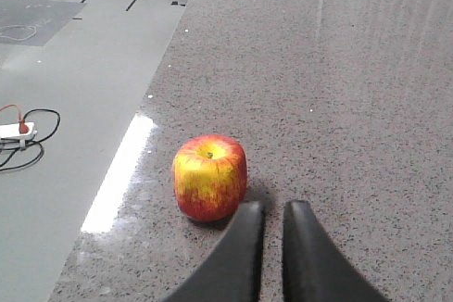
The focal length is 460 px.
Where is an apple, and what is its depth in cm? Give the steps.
Location: (208, 164)
Endpoints: (207, 134), (213, 219)
Apparent span = √((213 − 207)² + (219 − 134)²) = 85 px
Real span ≈ 7.8 cm
Distance = focal length × real span ÷ apparent span = 460 × 7.8 ÷ 85 = 42.2 cm
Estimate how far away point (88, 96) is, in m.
2.110
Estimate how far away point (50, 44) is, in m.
2.510
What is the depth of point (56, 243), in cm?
143.7
